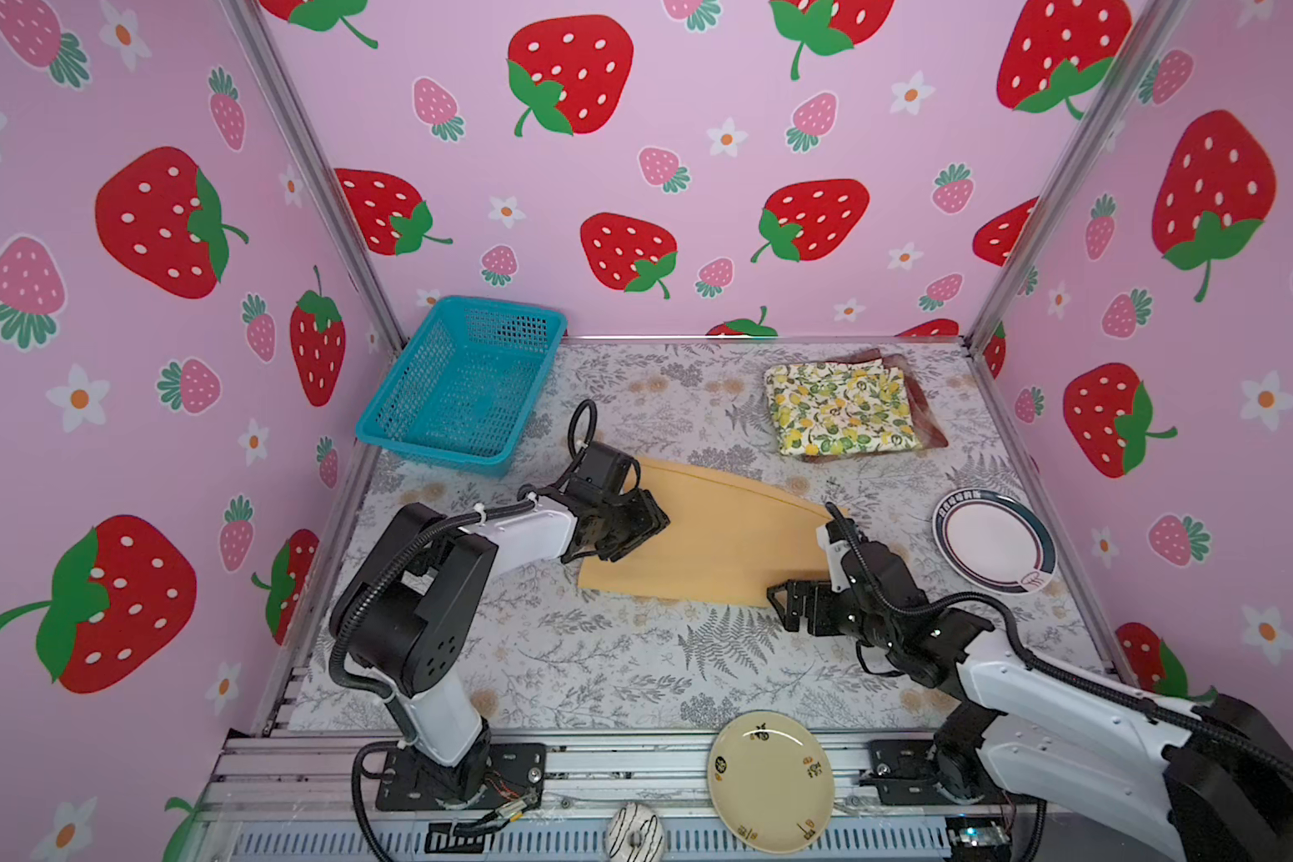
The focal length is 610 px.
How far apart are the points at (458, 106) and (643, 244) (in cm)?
37.0
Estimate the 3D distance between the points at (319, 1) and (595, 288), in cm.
58.5
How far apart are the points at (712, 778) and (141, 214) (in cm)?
91.0
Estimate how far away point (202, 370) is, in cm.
74.3
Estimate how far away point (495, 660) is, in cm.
84.7
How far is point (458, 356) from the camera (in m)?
1.206
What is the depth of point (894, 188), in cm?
103.8
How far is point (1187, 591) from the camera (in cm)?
77.5
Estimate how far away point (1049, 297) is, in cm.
105.5
